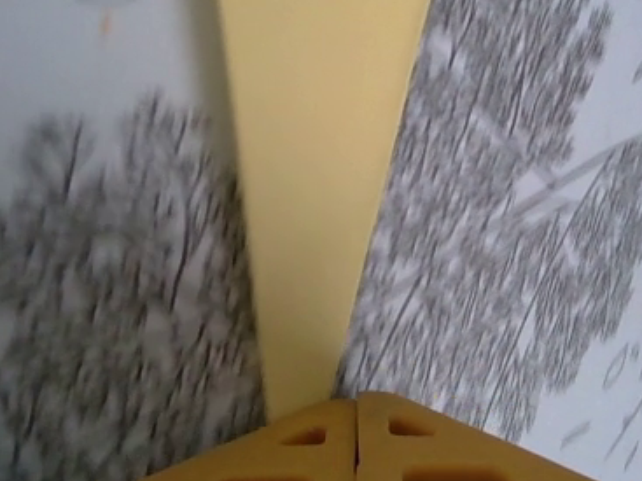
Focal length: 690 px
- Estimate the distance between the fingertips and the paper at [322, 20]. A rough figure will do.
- approx 2 inches
